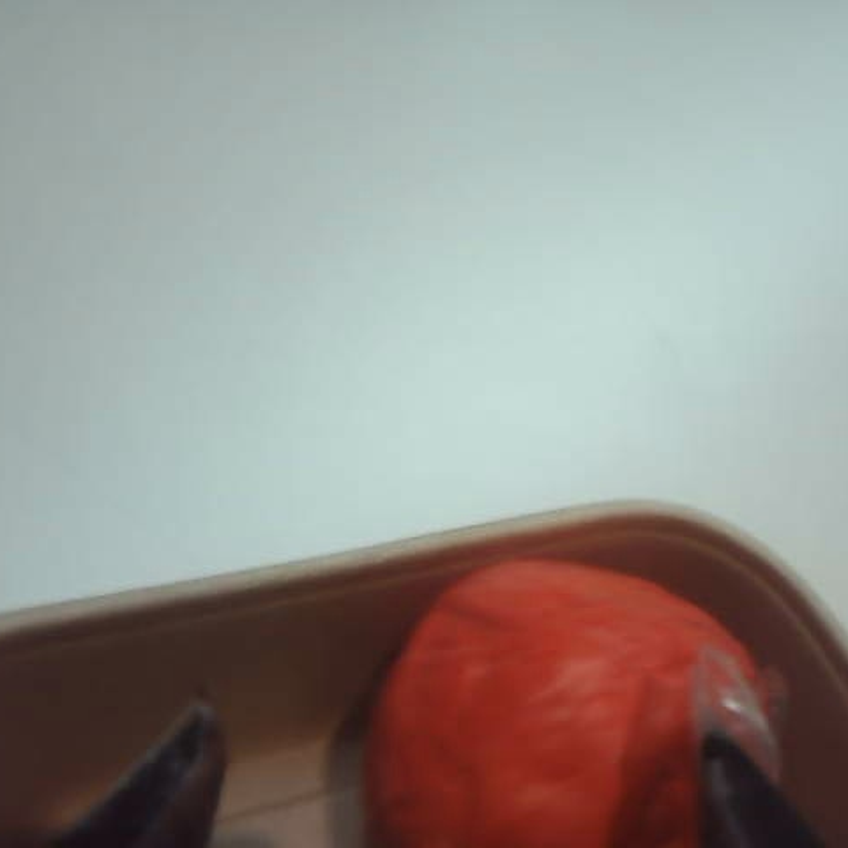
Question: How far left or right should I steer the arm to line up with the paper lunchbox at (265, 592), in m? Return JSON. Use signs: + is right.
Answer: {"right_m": -0.040}

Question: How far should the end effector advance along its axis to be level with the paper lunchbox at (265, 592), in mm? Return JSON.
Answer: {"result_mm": 50}

